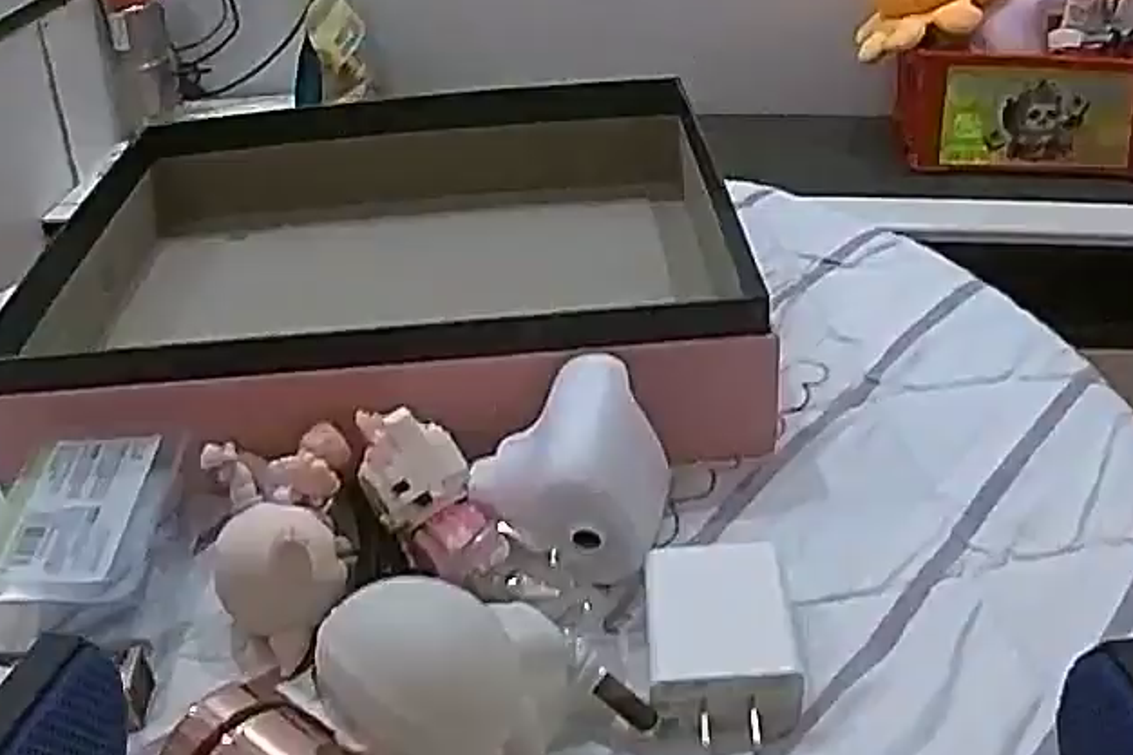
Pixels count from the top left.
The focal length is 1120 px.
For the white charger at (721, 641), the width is 0.038 m.
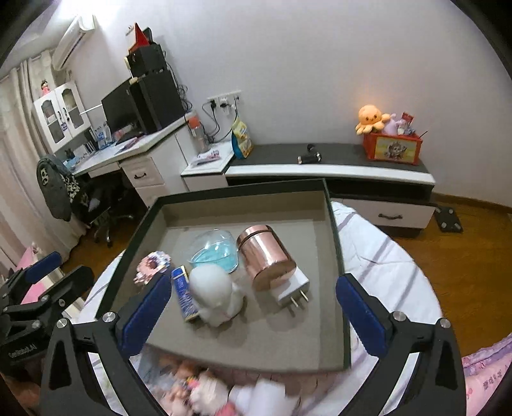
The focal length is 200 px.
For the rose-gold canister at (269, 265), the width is 0.041 m.
